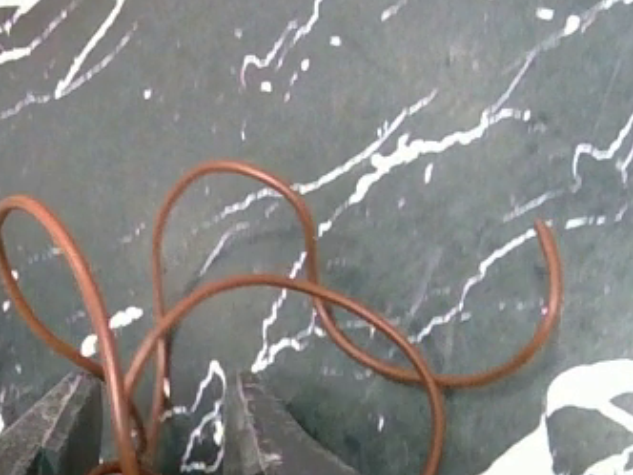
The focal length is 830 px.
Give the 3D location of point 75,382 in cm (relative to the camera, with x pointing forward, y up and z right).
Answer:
(13.4, -2.4, -4.1)

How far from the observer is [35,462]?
0.311 feet

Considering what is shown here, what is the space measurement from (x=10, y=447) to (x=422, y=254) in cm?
8.2

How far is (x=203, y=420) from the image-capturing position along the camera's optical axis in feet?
0.51

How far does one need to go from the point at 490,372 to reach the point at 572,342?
1.4 centimetres

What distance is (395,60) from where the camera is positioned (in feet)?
0.55

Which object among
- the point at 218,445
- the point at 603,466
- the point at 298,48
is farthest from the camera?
the point at 298,48

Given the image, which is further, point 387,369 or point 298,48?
point 298,48

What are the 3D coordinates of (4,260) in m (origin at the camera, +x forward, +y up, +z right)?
(0.183, -0.005, -0.072)

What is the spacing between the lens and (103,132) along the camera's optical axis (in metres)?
0.19

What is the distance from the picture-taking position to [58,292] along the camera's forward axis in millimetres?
178

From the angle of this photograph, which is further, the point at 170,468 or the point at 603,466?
the point at 170,468

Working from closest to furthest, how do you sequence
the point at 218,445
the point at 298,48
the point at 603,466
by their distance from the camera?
the point at 603,466 < the point at 218,445 < the point at 298,48

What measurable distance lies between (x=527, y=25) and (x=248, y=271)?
69mm

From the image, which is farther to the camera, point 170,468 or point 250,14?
point 250,14

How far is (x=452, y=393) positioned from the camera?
0.14 meters

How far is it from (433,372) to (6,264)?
0.10 m

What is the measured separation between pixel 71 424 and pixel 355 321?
0.06 m

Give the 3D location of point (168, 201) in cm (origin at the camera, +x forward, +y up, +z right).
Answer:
(17.5, 0.8, -3.2)

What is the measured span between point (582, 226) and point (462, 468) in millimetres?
45

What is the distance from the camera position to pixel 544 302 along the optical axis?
0.470 ft

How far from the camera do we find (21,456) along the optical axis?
9.5 cm

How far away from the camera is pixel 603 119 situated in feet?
0.49
